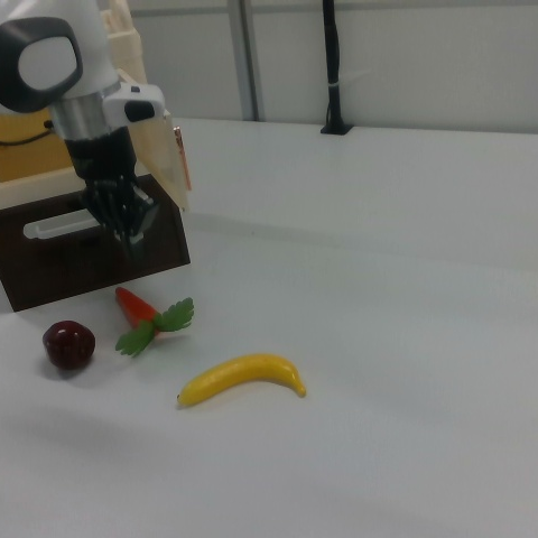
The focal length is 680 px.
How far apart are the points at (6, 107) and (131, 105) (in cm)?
14.6
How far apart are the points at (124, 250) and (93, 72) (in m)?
0.238
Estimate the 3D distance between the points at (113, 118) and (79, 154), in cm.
6.2
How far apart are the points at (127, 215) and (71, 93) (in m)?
0.172
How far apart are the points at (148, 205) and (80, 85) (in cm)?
15.7
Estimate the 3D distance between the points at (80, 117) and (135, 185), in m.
0.108
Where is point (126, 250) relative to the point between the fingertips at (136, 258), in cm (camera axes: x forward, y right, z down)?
-1.4, -1.1, -1.0
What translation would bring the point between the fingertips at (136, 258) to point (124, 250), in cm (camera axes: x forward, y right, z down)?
-1.4, -1.2, -1.0
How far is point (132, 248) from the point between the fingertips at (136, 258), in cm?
2.3
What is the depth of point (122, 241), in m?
0.876
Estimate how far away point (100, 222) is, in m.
0.880
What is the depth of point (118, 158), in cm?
79.5
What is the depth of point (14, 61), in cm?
64.4
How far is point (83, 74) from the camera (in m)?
0.731
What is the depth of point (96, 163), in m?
0.787
